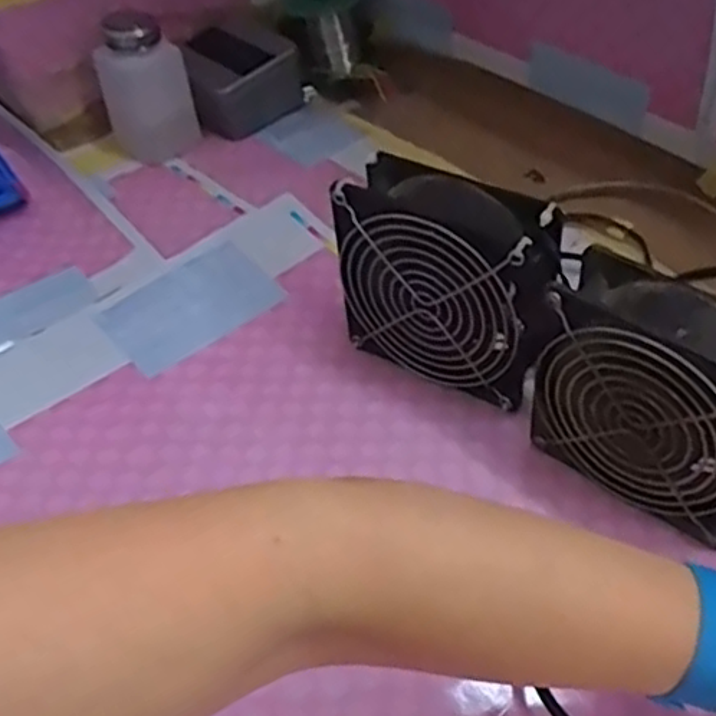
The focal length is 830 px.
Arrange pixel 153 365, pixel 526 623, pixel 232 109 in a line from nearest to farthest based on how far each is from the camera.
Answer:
pixel 526 623
pixel 153 365
pixel 232 109

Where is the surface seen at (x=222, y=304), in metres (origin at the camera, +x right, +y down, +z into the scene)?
(-0.089, -0.035, 0.565)

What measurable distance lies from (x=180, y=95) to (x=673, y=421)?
477 mm

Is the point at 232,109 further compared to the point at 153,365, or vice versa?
the point at 232,109

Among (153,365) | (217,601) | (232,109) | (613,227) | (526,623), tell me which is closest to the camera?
(217,601)

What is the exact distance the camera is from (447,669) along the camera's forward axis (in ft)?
0.911

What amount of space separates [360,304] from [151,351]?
5.56 inches

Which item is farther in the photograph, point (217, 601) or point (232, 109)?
point (232, 109)

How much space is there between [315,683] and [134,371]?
23.7 cm

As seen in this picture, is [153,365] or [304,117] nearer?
[153,365]

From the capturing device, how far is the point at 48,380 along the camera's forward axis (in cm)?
52.0

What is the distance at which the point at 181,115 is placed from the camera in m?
0.691

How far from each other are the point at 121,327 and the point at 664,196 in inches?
15.36

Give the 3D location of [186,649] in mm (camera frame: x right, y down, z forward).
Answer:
(-46, 79, 223)

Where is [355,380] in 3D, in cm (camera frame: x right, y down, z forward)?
(-0.1, 1.4, 51.4)

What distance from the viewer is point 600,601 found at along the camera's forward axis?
26.0 cm

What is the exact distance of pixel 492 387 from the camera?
1.551 feet

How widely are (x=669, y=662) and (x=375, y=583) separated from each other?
0.106 m

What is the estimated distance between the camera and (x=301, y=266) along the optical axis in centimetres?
58.5

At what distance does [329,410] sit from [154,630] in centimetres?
28.5

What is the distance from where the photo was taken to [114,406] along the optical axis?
50.9 cm

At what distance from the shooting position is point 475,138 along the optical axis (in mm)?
683

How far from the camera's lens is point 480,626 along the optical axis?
256 millimetres
